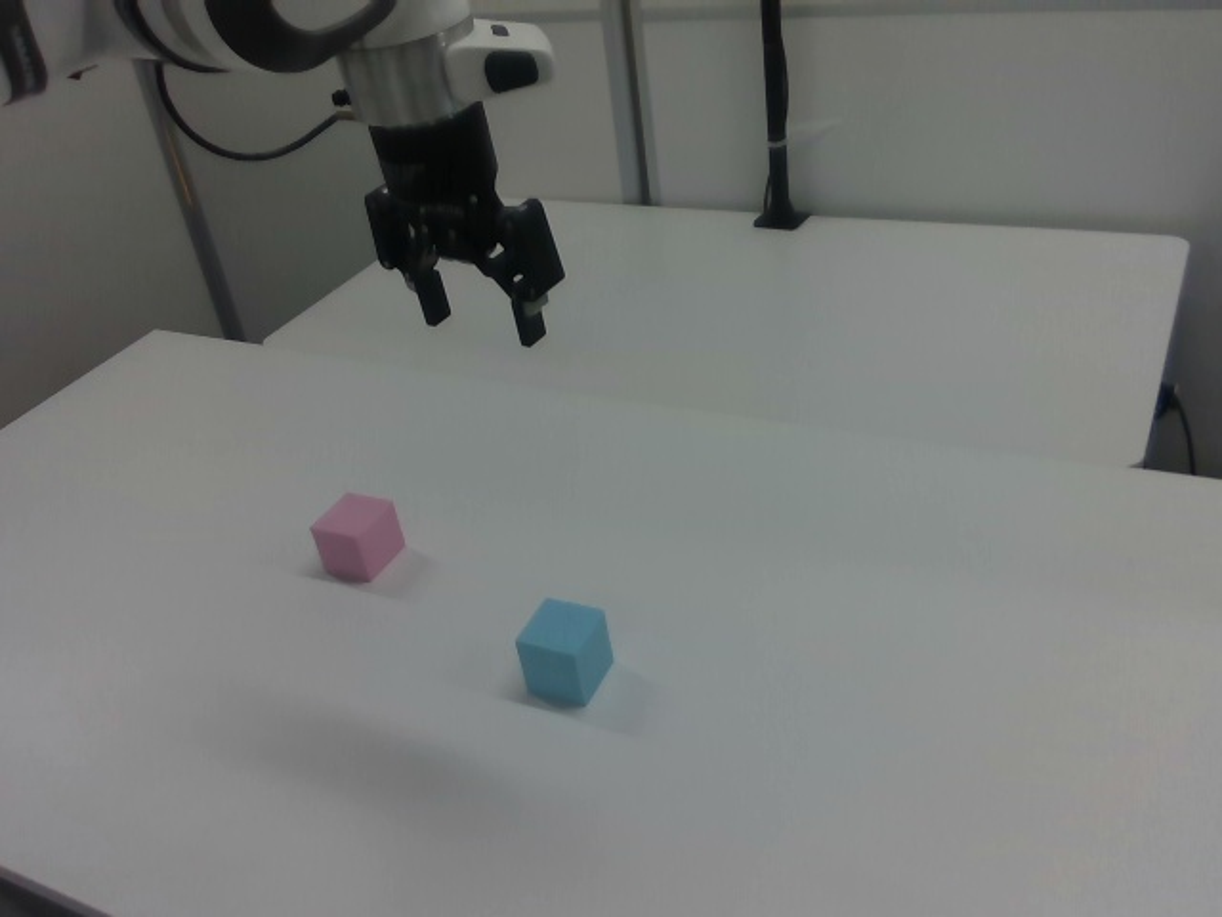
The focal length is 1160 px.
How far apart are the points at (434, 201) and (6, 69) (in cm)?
24.7
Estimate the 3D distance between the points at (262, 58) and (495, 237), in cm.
20.8
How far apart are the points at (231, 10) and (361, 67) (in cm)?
10.9
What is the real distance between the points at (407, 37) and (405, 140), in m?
0.065
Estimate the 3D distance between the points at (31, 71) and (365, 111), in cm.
18.4
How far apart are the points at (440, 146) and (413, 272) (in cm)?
12.7
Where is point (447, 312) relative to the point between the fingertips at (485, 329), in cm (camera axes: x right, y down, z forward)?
-3.1, -1.6, 2.7
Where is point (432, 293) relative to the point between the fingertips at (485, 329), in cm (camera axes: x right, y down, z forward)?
-4.0, -2.8, 0.9
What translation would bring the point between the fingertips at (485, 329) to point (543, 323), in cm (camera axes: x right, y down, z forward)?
4.4, 0.0, -3.6
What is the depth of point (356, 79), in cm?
70.0
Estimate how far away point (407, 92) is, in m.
0.695
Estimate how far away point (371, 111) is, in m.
0.709
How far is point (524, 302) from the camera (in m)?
0.787
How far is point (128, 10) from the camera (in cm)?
64.5
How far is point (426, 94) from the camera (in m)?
0.698
